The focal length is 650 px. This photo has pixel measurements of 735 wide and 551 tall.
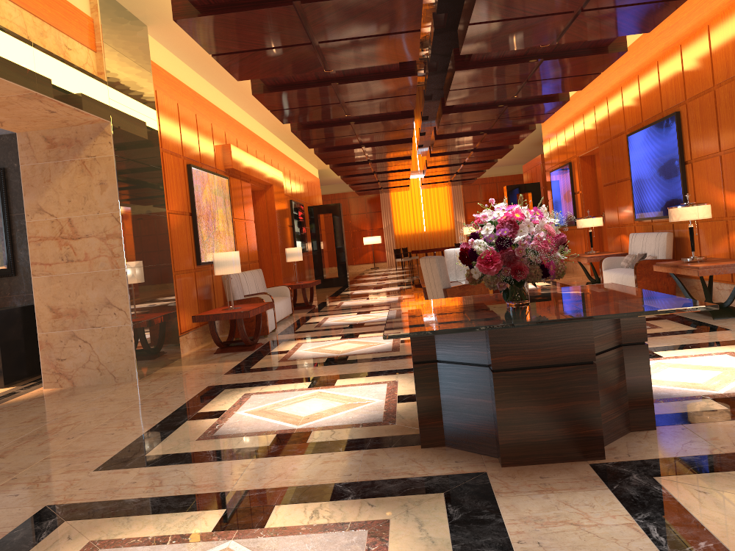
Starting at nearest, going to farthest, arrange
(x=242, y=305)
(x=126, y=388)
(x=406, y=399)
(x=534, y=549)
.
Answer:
1. (x=534, y=549)
2. (x=406, y=399)
3. (x=126, y=388)
4. (x=242, y=305)

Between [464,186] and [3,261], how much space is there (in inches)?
971

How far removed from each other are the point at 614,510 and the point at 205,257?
7.70 m

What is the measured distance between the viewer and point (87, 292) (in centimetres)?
687

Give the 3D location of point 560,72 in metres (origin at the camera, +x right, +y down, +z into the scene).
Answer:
(2.65, -2.80, 8.87)

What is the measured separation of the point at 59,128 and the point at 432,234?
81.3 feet

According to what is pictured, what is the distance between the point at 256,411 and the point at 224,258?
3495mm

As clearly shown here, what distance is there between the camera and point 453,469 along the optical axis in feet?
11.1

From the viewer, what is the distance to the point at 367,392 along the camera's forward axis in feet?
17.4

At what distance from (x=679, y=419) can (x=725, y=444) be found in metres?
0.46

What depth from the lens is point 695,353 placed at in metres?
5.53

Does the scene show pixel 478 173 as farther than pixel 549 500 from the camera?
Yes

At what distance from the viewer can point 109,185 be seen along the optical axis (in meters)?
6.80

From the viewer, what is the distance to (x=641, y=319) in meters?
3.65

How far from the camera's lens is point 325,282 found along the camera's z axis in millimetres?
19552

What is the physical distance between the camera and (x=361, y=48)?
6.85m

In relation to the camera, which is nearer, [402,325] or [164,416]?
[402,325]

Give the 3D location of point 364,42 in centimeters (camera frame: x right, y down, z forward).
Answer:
(-3, -242, 669)

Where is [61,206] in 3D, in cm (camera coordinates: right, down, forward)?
(-323, -73, 684)

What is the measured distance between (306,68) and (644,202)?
19.9 ft

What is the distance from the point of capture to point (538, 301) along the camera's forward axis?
13.0 ft

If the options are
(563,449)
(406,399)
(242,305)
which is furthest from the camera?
(242,305)

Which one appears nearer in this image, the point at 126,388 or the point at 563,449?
the point at 563,449
